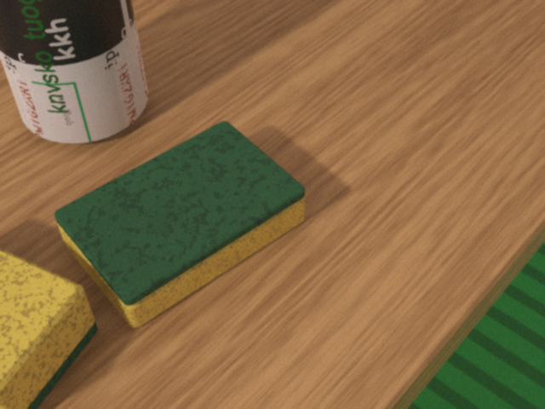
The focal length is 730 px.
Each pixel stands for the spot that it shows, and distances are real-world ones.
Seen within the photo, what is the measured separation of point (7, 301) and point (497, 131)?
0.274m

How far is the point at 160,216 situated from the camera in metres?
0.340

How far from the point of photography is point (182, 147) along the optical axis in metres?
0.371

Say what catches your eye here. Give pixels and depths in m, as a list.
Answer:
- sponge (180, 220): 0.338 m

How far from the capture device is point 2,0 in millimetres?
337

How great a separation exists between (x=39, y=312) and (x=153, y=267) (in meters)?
0.052

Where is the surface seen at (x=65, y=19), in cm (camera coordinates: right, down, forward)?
(-9.8, -8.8, 34.4)

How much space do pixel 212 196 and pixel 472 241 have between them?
0.425 feet

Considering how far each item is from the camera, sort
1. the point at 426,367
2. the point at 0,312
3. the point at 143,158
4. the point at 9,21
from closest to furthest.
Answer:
the point at 0,312 → the point at 426,367 → the point at 9,21 → the point at 143,158

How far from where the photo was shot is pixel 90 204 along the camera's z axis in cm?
34.6

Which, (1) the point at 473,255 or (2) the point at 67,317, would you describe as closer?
(2) the point at 67,317

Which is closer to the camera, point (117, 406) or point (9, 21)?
point (117, 406)

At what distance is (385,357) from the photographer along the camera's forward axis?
12.46 inches

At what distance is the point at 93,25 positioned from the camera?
35.4 cm

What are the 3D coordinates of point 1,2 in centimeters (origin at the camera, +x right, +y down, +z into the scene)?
(-12.6, -9.4, 33.9)

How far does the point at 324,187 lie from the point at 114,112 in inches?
4.78

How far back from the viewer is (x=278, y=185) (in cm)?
35.2

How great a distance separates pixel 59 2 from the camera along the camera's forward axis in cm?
33.7
